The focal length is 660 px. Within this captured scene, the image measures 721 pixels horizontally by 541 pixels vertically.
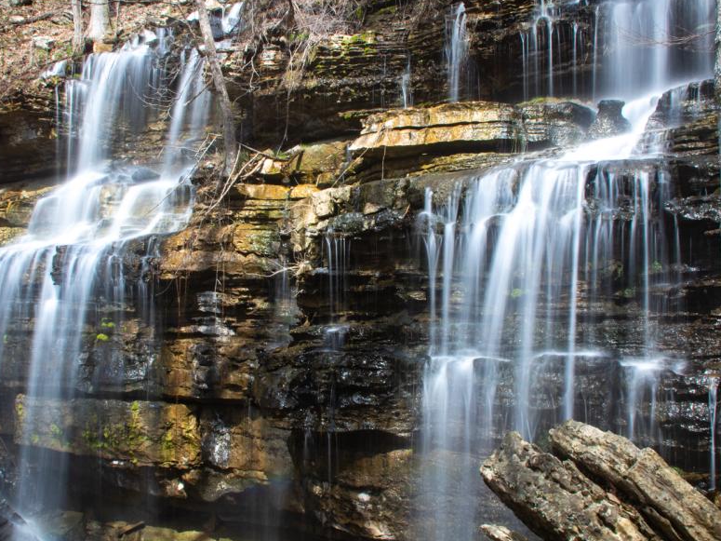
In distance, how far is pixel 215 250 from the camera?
9807 mm

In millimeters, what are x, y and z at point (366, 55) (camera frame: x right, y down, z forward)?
(103, -4117, 12644)

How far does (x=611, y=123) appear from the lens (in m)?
10.9

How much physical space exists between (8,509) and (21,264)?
4.40 meters

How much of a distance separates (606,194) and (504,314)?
1.88m

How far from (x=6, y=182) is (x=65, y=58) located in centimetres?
364

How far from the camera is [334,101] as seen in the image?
12.7 m

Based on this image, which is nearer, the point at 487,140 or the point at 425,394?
the point at 425,394

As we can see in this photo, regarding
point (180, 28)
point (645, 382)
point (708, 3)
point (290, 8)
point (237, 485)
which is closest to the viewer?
point (645, 382)

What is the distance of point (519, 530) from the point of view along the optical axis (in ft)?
23.7

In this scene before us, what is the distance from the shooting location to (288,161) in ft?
39.0

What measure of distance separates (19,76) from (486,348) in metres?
14.7

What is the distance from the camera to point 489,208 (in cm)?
869

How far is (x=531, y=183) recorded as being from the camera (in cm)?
853

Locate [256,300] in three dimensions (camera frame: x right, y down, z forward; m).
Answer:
(-1.54, 0.44, 9.78)

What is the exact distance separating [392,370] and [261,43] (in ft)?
27.2

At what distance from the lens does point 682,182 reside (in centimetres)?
764

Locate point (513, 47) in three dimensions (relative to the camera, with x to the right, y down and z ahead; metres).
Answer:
(2.80, -4.10, 12.23)

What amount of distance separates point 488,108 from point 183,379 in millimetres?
6516

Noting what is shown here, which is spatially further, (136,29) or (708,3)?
(136,29)

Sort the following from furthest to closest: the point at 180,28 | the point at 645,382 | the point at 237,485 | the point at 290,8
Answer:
the point at 180,28
the point at 290,8
the point at 237,485
the point at 645,382

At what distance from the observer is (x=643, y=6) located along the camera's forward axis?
11.5 m

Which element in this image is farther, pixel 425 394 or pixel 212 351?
pixel 212 351
